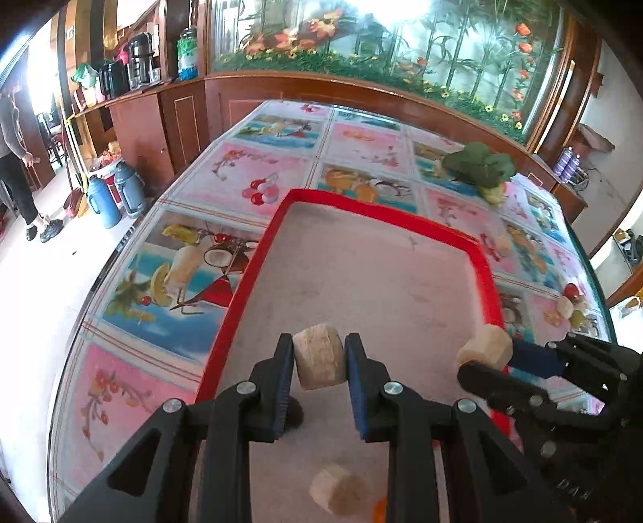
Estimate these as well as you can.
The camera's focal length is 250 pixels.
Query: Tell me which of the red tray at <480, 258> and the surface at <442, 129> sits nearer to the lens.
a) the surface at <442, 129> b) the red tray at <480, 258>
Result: b
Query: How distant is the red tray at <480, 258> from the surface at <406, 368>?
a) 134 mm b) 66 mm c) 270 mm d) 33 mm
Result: a
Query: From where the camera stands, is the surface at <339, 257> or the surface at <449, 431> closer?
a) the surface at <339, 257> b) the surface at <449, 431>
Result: b
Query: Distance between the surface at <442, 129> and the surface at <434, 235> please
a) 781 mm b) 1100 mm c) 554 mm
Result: b
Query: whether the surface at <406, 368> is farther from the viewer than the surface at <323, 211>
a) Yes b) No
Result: b
